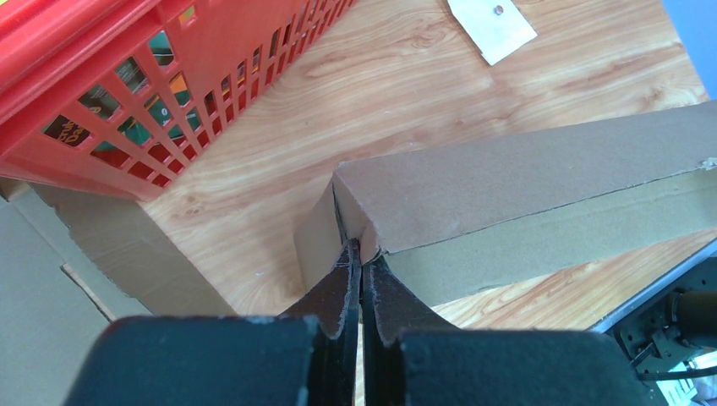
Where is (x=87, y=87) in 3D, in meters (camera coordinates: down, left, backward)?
(-0.033, 0.076, -0.099)

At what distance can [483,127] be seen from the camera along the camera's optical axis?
0.402m

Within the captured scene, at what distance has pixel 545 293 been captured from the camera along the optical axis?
1.269ft

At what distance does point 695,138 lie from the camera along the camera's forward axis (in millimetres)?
186

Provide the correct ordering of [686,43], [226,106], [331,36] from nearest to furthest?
[226,106], [331,36], [686,43]

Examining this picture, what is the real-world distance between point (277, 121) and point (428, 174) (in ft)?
0.734

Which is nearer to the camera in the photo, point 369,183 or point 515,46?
point 369,183

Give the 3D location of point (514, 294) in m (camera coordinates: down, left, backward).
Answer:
(0.091, -0.154, -0.376)

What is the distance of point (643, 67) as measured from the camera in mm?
495

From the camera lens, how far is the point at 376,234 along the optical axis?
12.2 centimetres

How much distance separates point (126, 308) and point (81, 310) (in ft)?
0.097

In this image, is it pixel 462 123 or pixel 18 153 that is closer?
pixel 18 153

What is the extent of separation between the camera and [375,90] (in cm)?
37.3

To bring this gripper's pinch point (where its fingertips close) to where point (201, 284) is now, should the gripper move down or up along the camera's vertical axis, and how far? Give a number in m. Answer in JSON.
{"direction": "down", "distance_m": 0.045}

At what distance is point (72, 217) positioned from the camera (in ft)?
0.782

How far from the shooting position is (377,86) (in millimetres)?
374

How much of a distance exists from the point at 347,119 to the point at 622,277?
1.195ft

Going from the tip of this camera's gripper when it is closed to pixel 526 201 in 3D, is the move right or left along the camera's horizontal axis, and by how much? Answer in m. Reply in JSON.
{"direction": "right", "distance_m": 0.063}

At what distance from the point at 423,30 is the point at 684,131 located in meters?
0.283

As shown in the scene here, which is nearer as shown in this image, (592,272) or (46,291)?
(46,291)

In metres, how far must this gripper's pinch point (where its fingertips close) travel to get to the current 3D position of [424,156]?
0.052

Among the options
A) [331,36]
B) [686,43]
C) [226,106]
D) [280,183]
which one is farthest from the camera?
[686,43]

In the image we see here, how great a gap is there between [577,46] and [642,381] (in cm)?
40.5

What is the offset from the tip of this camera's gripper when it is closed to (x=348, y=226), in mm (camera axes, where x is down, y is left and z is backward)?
(-9, 5, -1)

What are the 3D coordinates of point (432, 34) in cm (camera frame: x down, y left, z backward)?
(-19.2, -7.5, -40.5)

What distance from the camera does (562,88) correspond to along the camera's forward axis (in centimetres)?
44.6

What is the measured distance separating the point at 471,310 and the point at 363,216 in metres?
0.269
